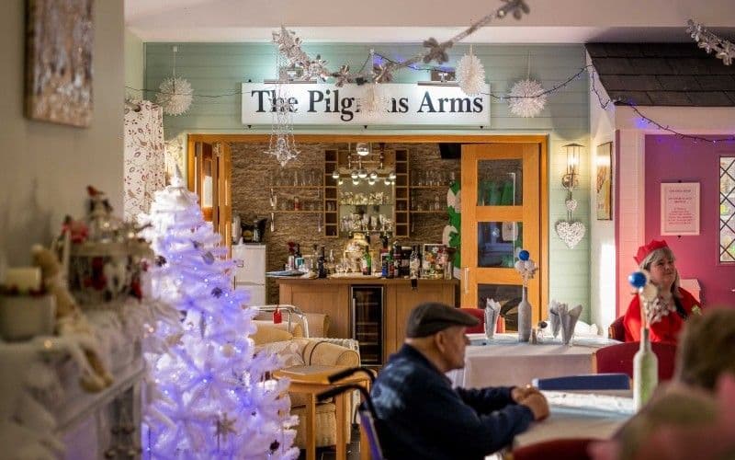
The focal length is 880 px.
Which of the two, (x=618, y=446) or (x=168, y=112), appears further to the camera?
(x=168, y=112)

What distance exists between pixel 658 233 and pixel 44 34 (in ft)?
19.6

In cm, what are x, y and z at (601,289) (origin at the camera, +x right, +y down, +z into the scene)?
(212, 54, 793)

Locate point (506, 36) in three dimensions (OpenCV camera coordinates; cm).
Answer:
(125, -174, 786)

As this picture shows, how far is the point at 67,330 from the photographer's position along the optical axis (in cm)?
250

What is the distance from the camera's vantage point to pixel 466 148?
28.6 ft

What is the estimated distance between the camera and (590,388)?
4078 millimetres

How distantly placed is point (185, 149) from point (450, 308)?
17.6 feet

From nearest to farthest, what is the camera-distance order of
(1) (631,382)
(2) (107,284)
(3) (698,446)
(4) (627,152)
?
(3) (698,446) < (2) (107,284) < (1) (631,382) < (4) (627,152)

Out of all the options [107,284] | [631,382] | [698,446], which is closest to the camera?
[698,446]

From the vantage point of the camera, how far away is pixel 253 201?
13.6m

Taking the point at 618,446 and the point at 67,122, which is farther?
the point at 67,122

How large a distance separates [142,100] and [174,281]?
10.8 ft

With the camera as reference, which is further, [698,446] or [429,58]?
[429,58]

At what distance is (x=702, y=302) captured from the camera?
7.72 meters

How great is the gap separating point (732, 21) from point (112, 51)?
557 cm

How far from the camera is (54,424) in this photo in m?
2.34

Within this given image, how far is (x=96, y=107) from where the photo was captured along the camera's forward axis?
373 centimetres

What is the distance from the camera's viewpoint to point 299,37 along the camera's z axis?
783 cm

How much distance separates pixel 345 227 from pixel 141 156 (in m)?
6.55

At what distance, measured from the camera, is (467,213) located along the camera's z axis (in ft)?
28.6

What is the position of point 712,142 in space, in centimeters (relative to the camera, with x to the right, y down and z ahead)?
(301, -77, 765)

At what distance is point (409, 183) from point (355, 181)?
2.75 feet
